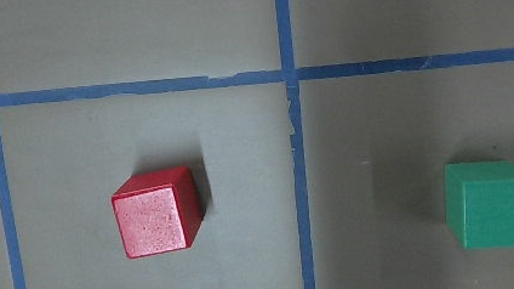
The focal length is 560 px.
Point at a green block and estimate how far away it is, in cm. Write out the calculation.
Location: (490, 196)
Edges: (488, 162), (491, 246)
Size in the image = sqrt((491 - 488)**2 + (246 - 162)**2) = 84 px
True size ~ 6.3 cm
Depth = focal length * true size / size in the image = 560 * 6.3 / 84 = 42.0 cm
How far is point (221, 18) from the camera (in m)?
0.427
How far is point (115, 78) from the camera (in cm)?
43.8
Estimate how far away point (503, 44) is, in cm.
42.0
